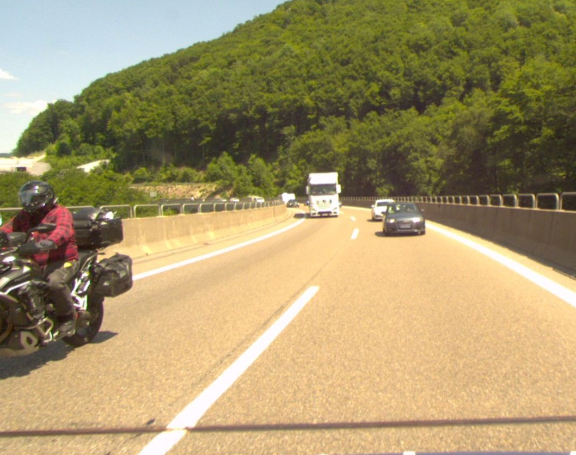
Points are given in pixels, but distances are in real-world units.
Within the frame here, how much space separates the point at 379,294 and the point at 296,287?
1.92 meters

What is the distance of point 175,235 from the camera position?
18.9 meters

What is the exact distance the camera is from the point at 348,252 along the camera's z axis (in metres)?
15.7

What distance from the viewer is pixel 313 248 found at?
680 inches

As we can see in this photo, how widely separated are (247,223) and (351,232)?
272 inches

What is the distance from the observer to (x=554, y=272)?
868cm

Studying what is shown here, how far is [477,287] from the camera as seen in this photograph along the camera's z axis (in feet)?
26.2

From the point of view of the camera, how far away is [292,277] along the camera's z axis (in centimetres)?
1124

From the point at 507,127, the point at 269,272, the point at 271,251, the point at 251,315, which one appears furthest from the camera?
the point at 507,127

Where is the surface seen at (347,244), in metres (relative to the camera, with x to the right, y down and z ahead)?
(2.25, 0.63, 18.47)

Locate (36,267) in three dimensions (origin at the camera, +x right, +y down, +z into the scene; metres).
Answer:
(-2.12, 0.34, 5.07)

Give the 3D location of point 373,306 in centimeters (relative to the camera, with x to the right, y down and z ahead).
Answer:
(135, 125, 770)

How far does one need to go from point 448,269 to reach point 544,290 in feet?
9.51

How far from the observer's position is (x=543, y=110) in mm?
64070

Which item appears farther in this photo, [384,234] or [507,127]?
[507,127]

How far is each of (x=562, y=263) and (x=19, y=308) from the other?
8736 millimetres

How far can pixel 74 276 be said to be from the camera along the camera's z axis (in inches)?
232

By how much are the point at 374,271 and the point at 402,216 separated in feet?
29.5

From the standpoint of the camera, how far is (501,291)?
7.39 m

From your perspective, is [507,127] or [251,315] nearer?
[251,315]

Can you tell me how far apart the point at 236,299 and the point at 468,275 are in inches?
169

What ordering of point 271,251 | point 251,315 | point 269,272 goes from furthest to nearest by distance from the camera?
point 271,251
point 269,272
point 251,315

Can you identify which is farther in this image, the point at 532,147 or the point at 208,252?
the point at 532,147
